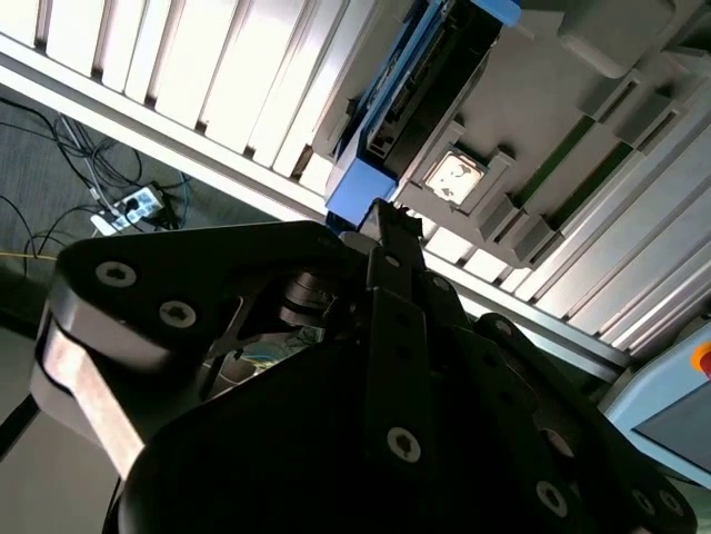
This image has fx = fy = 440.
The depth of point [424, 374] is 0.082 m.
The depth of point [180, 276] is 0.080 m.
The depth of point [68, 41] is 0.304 m.
